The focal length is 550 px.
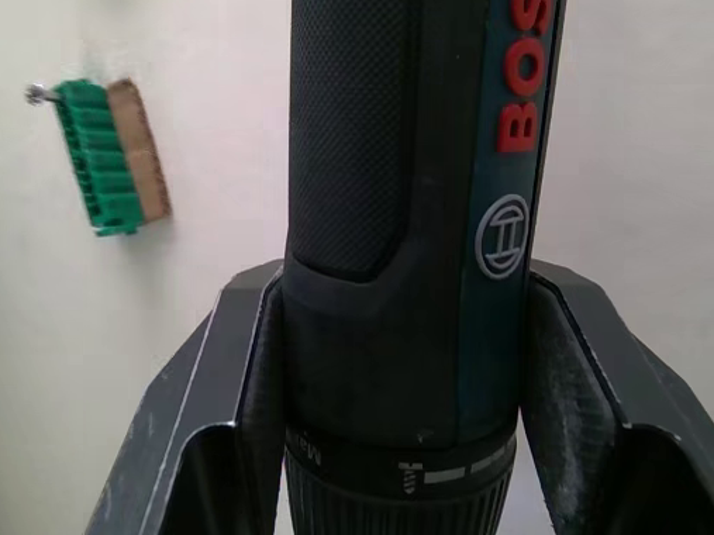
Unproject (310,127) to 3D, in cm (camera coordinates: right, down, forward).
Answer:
(-0.6, -1.8, 6.9)

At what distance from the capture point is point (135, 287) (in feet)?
0.600

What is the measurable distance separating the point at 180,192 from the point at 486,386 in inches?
4.81

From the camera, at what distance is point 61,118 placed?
0.523 feet

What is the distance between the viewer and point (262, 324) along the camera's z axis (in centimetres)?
7.6

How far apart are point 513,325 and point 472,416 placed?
14 millimetres

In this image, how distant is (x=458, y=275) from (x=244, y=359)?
1.13 inches

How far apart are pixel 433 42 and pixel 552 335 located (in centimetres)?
4.2

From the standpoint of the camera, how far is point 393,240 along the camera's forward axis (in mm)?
67

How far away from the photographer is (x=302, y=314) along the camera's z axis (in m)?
0.076

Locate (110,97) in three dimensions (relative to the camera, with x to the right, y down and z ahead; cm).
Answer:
(-7.6, -5.2, 16.4)

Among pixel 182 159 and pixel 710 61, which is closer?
pixel 710 61

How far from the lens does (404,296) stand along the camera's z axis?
6.9cm

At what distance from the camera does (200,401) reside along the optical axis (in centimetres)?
6.3

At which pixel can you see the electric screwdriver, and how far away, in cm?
[417,173], 6.5 cm

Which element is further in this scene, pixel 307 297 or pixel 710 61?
pixel 710 61

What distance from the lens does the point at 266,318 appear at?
0.077m

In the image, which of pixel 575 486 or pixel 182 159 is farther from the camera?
pixel 182 159
